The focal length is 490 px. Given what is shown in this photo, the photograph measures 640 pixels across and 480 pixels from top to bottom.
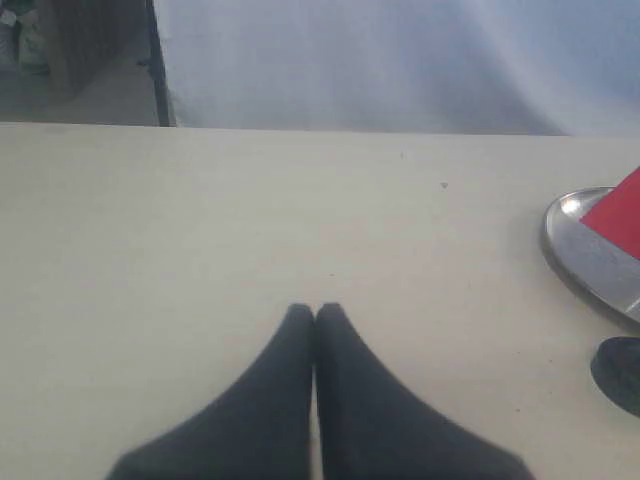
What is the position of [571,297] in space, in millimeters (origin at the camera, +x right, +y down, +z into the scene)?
(218, 69, 429)

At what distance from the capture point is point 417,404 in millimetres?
74

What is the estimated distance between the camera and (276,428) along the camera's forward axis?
0.06 metres

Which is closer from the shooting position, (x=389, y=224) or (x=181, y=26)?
(x=389, y=224)

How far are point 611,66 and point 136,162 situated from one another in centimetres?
111.1

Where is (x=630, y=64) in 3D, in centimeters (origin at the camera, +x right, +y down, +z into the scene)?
(73.9, -36.4, 117.7)

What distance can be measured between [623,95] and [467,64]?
0.46m

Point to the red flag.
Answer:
[620, 214]

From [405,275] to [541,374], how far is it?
0.13m

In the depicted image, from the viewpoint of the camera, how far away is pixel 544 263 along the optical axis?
0.47 metres

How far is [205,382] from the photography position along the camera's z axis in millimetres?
328

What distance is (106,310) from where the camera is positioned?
1.240ft

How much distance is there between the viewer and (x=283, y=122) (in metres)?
1.01

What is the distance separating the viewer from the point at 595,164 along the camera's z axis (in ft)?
2.23

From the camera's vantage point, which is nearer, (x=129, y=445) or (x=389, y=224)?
(x=129, y=445)

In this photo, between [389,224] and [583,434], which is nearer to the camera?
[583,434]

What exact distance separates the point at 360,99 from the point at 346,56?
9.6cm

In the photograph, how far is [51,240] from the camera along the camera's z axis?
448 millimetres
